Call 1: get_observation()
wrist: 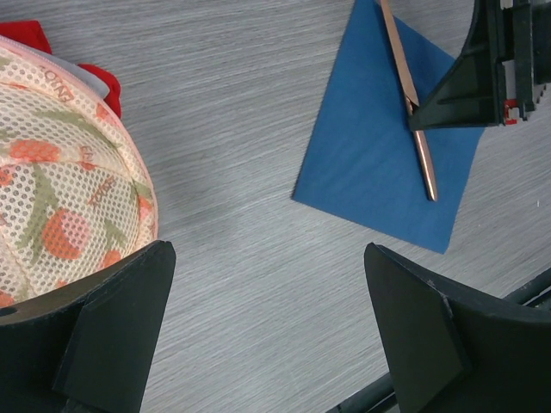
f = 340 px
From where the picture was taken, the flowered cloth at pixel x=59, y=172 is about 16.7 cm away.
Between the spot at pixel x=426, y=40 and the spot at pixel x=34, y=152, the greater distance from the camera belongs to the spot at pixel x=426, y=40.
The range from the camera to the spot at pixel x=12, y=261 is 16.0 cm.
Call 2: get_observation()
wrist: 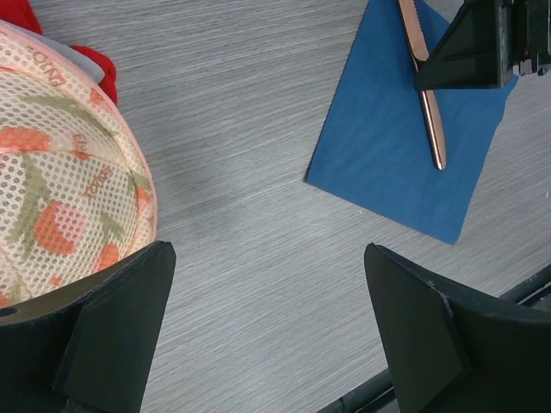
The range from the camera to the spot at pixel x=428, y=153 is 33.9 cm.
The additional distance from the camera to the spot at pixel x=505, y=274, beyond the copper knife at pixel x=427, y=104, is 8.7 cm.
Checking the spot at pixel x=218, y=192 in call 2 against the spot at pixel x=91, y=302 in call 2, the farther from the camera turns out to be the spot at pixel x=218, y=192 in call 2.
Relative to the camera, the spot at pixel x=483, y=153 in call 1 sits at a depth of 38.7 cm.
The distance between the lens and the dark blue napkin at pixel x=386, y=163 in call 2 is 32.0 cm.
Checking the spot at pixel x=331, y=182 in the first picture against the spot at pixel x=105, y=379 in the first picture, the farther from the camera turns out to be the spot at pixel x=331, y=182 in the first picture.
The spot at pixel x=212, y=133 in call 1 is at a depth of 26.7 cm.
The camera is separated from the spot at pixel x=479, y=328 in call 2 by 6.7 cm.
